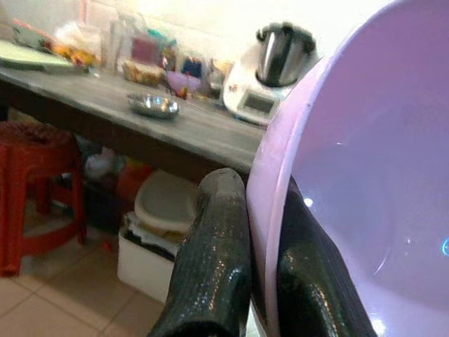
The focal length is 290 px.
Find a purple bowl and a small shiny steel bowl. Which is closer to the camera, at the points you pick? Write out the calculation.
Purple bowl: at (177, 80), depth ≈ 109.7 cm
Small shiny steel bowl: at (167, 109), depth ≈ 73.1 cm
Comparison: 73.1 < 109.7
Closer: small shiny steel bowl
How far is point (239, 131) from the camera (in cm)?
79.6
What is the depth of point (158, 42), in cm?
111.8
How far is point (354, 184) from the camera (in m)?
0.132
